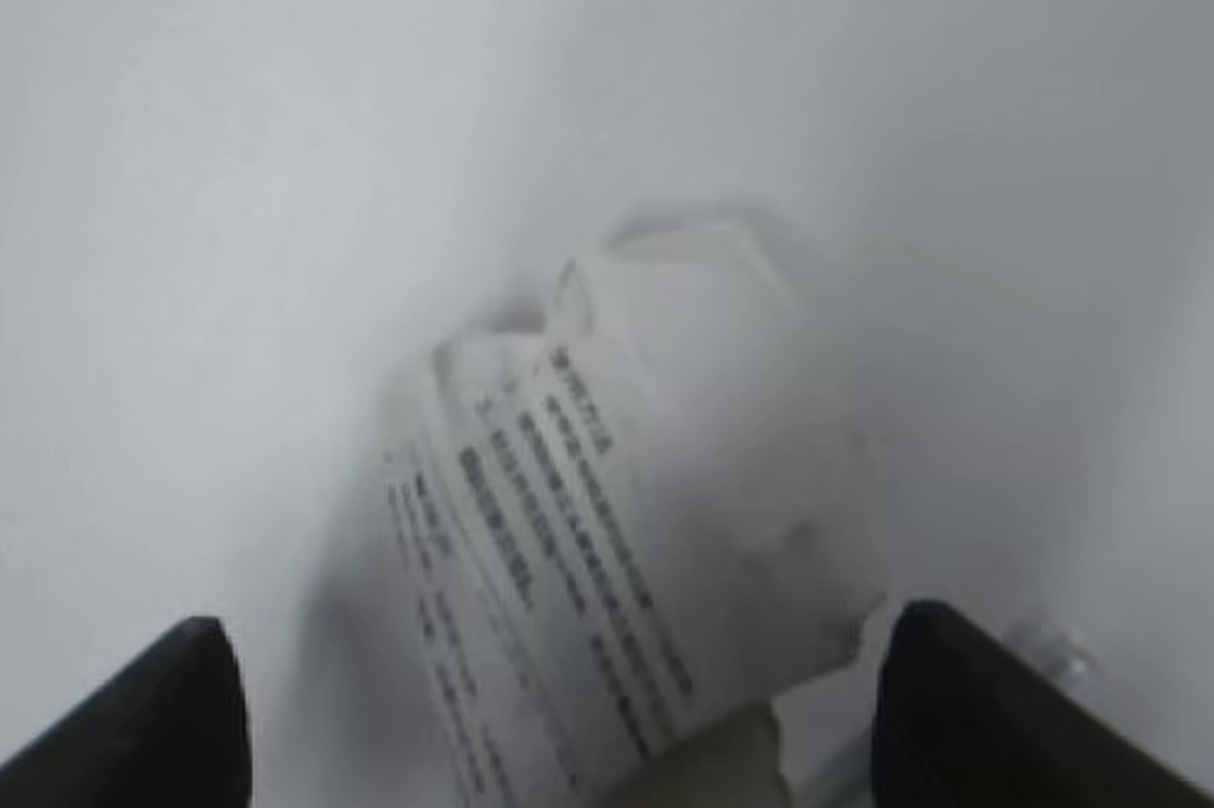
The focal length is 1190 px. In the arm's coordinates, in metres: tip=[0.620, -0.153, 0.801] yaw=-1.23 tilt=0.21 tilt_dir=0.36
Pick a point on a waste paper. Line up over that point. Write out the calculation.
Waste paper: pixel (625, 576)
Spot straight below the gripper: (568, 707)
Gap right in the image ≈ 0.005 m
Gap up in the image ≈ 0.014 m
Image right, in the arm's axes = (cos(yaw), sin(yaw)) = (cos(-1.23), sin(-1.23)) = (0.334, -0.942)
Image up, in the arm's axes = (-sin(yaw), cos(yaw)) = (0.942, 0.334)
Move = gap right × image right + gap up × image up = 0.005 × (0.334, -0.942) + 0.014 × (0.942, 0.334) = (0.015, 0.000) m
New position = tip + move = (0.620, -0.153) + (0.015, 0.000) = (0.635, -0.153) m
Length of the move = √(0.015² + 0.000²) = 0.015 m
Lined up to begin with (within 0.02 m)? 0.015 < 0.02, so yes
